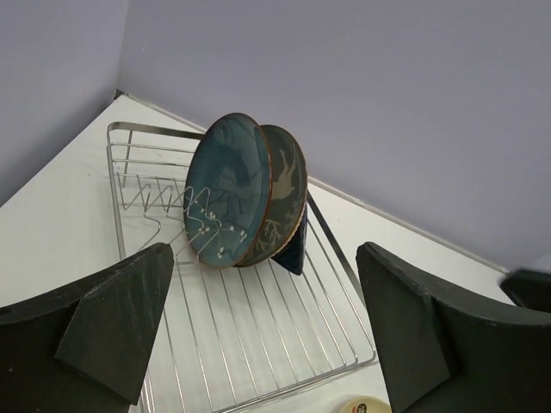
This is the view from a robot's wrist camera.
Ignoring sideways offset, the dark patterned plate at [228, 181] is ahead of the fingertips along the approach axis by 237 mm.
The lateral offset of the dark patterned plate at [228, 181] from the gripper fingertips is 60 mm left.
The gripper's remaining advance to be level with the rack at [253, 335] is 77 mm.
To be in line with the rack, the fingertips should slide 28 mm left.
